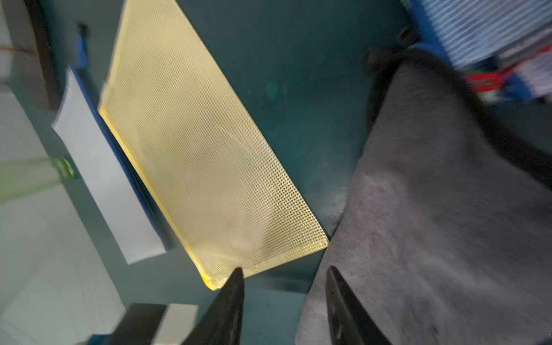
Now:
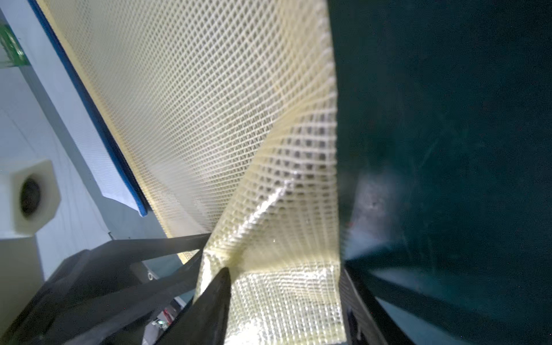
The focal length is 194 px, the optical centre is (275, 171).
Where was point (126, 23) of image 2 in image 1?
[162, 136]
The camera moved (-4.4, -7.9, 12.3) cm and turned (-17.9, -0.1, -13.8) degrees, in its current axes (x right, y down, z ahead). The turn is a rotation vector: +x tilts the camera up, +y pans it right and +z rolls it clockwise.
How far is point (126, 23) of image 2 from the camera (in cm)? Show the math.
Match in image 1: (162, 136)
Lens distortion: small, but non-square pixels can throw off triangulation
Depth by eye ≈ 10.9 cm
